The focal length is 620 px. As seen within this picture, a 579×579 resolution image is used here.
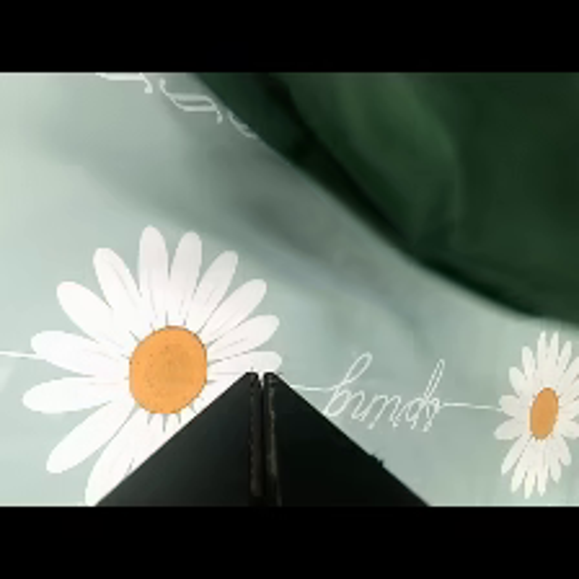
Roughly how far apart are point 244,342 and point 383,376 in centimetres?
9.7

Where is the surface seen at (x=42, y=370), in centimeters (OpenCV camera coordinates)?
(-8.4, 2.6, 23.0)

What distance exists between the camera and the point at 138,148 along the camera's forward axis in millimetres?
246

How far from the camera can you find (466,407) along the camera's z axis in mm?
390

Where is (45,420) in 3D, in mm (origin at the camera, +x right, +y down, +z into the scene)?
(-84, 45, 232)

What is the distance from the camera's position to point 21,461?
0.228m

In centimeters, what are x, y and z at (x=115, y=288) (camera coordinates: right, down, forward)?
(-6.1, -0.4, 24.5)

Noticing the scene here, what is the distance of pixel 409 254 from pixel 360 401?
8.7 cm

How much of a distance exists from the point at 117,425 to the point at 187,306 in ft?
0.185

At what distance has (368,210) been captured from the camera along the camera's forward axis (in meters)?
0.325

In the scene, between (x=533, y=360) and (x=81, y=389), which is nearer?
(x=81, y=389)

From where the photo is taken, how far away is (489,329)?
1.307 feet

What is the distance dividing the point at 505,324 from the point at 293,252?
18.6cm

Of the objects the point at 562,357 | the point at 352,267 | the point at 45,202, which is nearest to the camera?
the point at 45,202

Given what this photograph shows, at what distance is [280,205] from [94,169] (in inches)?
3.56

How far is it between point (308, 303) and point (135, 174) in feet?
0.352

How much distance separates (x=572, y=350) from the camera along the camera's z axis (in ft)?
1.522

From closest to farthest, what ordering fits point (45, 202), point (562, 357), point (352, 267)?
point (45, 202), point (352, 267), point (562, 357)

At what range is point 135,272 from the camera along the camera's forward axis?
0.818ft

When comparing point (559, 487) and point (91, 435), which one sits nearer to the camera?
point (91, 435)

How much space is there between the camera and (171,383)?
263mm

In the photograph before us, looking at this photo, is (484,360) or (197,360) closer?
(197,360)

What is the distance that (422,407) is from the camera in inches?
14.34
